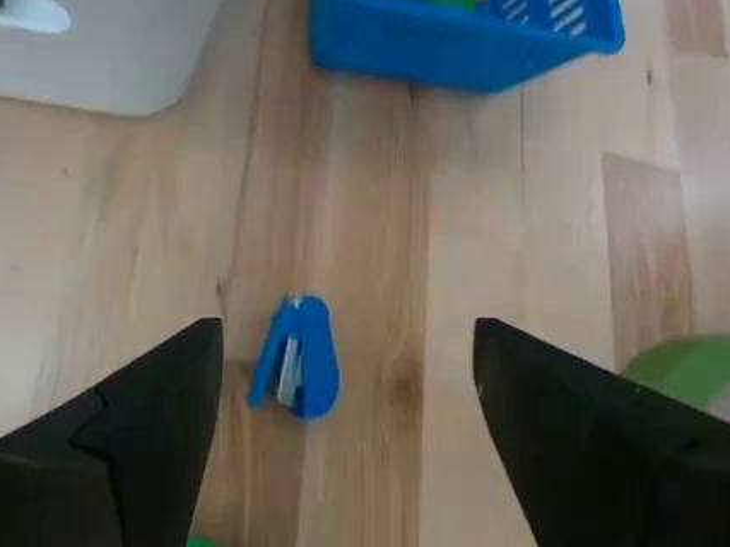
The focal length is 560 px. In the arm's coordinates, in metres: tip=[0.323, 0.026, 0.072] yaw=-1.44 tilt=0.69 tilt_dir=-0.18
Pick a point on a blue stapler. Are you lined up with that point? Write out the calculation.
Blue stapler: at (296, 358)
Where the gripper would land if lowered straight down: (277, 372)
Gap right in the image ≈ 0.006 m
Gap up in the image ≈ 0.005 m
Image right, in the arm's axes = (cos(yaw), sin(yaw)) = (cos(-1.44), sin(-1.44)) = (0.130, -0.991)
Image up, in the arm's axes = (-sin(yaw), cos(yaw)) = (0.991, 0.130)
Move = gap right × image right + gap up × image up = 0.006 × (0.130, -0.991) + 0.005 × (0.991, 0.130) = (0.006, -0.005) m
New position = tip + move = (0.323, 0.026) + (0.006, -0.005) = (0.329, 0.021) m
Length of the move = √(0.006² + (-0.005)²) = 0.008 m
Lined up (within 0.02 m)? 0.008 < 0.02, so yes
